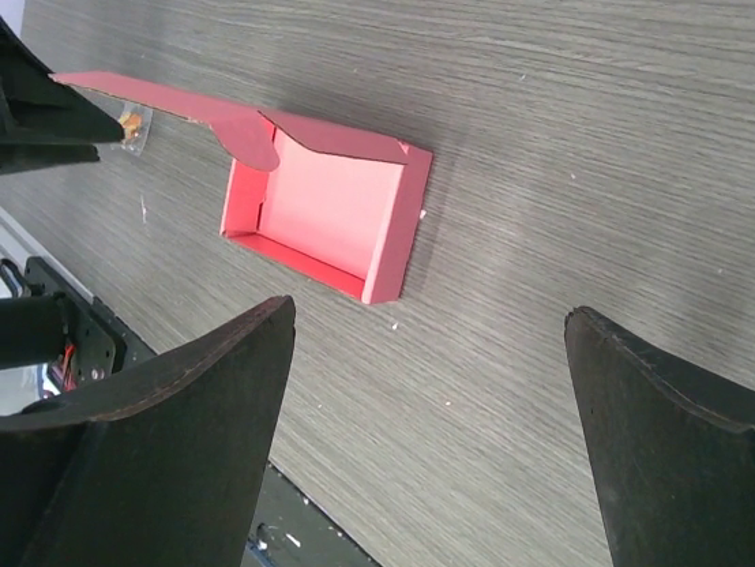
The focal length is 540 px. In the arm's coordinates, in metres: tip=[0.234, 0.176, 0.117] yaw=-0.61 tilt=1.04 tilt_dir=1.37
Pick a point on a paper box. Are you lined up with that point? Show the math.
Paper box: pixel (325, 196)
Where the gripper would land, going straight down: (565, 297)
Offset right in the picture: about -0.146 m
Offset up in the picture: about 0.054 m
Picture right, in the arm's axes = (cos(yaw), sin(yaw)) = (cos(-0.61), sin(-0.61)) = (0.820, -0.573)
Picture up, in the arm's axes = (-sin(yaw), cos(yaw)) = (0.573, 0.820)
Move = offset right * picture right + offset up * picture up = -0.146 * (0.820, -0.573) + 0.054 * (0.573, 0.820) = (-0.089, 0.128) m
Goal = tip + move = (0.234, 0.176) + (-0.089, 0.128) = (0.145, 0.304) m
Length of the move = sqrt((-0.089)^2 + 0.128^2) = 0.156 m
Lined up (within 0.02 m)? 0.156 >= 0.02, so no
